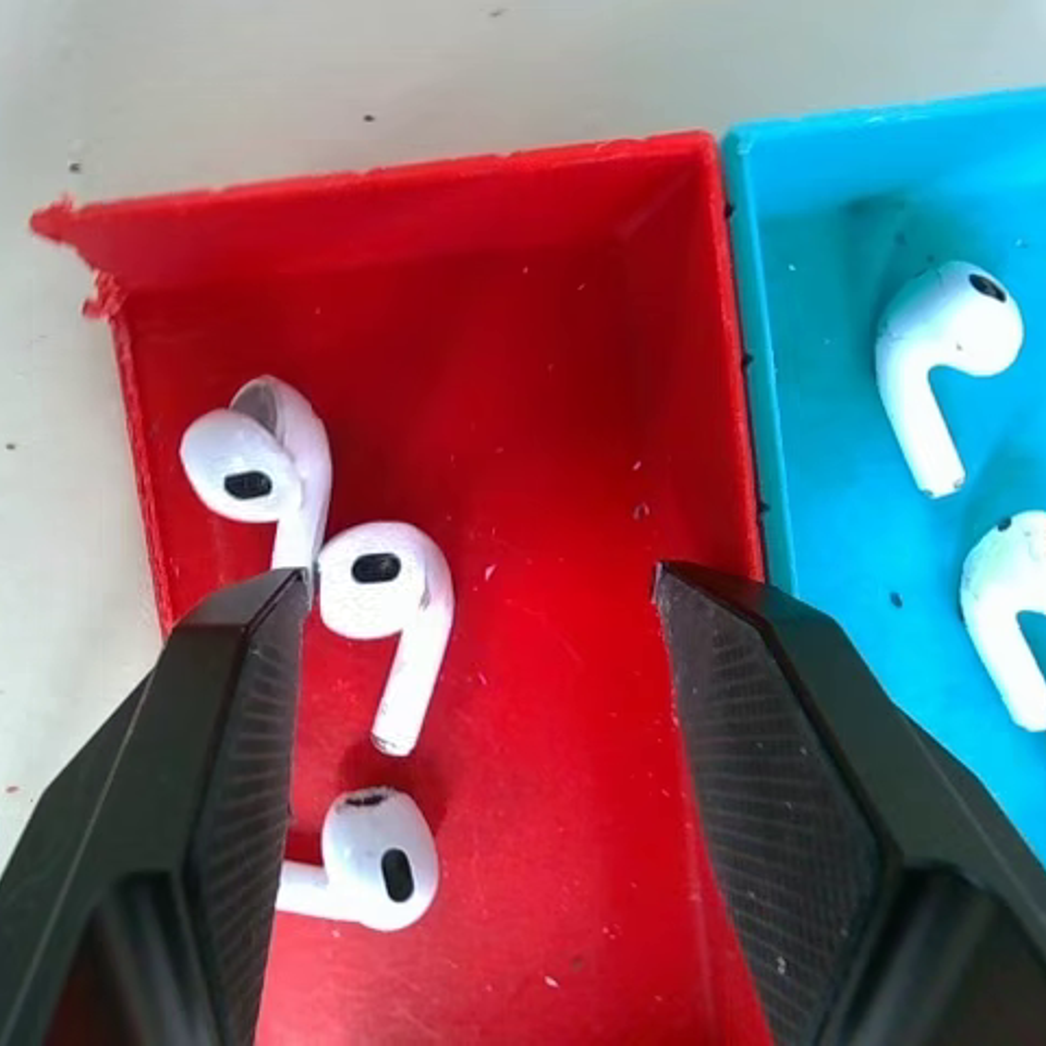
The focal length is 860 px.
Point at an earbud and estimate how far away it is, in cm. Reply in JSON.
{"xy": [953, 317], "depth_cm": 11.7}
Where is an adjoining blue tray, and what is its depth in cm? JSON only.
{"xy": [1020, 186], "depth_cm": 13.0}
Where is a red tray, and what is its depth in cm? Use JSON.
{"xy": [506, 327], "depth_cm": 12.4}
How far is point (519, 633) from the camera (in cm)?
12.9
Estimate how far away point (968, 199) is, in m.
0.13
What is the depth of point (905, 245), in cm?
12.9
